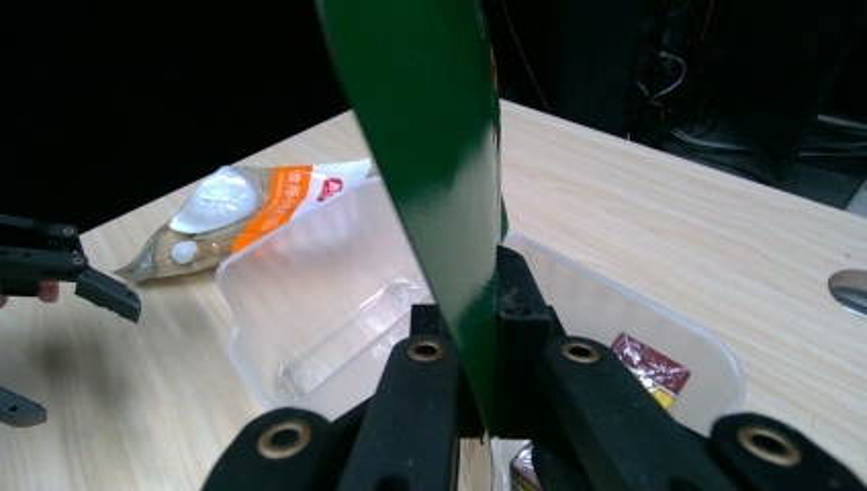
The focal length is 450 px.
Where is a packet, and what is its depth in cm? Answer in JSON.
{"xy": [244, 199], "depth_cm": 42.0}
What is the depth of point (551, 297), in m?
0.236
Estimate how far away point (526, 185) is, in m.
0.423
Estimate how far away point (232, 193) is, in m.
0.423
